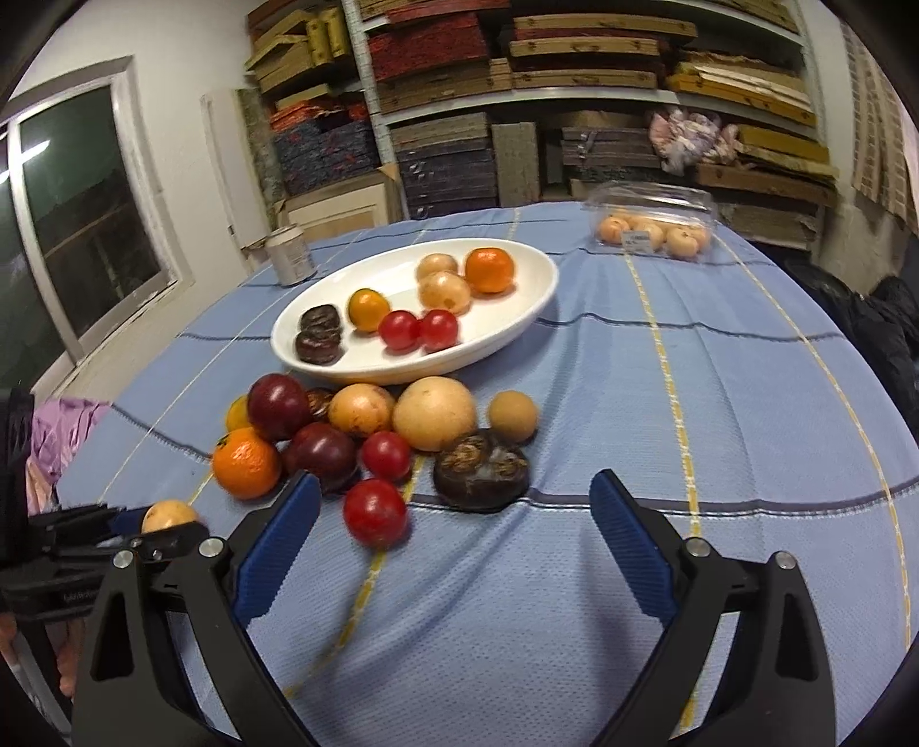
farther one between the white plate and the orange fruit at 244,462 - the white plate
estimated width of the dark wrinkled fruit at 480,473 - 0.04 m
